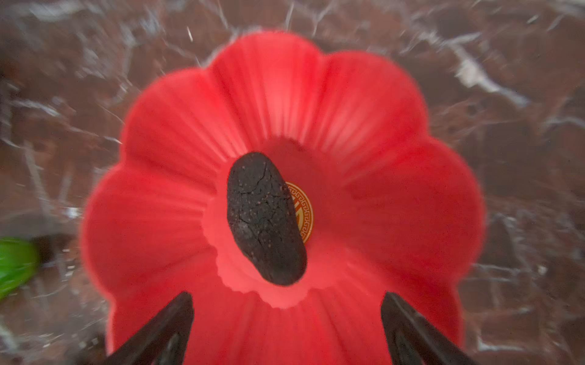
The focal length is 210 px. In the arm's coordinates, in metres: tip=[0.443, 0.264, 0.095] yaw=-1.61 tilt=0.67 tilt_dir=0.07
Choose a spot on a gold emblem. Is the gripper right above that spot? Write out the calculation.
Gold emblem: pixel (303, 209)
Spot straight below the gripper: (288, 277)
Error right in the image ≈ 0.011 m
Error up in the image ≈ 0.045 m
Image right, in the arm's axes = (cos(yaw), sin(yaw)) = (cos(-1.61), sin(-1.61)) = (-0.039, -0.999)
Image up, in the arm's axes = (-sin(yaw), cos(yaw)) = (0.999, -0.039)
Move = error right * image right + error up * image up = 0.011 * (-0.039, -0.999) + 0.045 * (0.999, -0.039) = (0.045, -0.013) m
New position = tip + move = (0.443, 0.264) + (0.045, -0.013) = (0.488, 0.251) m
Distance to move = sqrt(0.045^2 + (-0.013)^2) = 0.047 m
Lined up (within 0.02 m)? 0.047 >= 0.02, so no
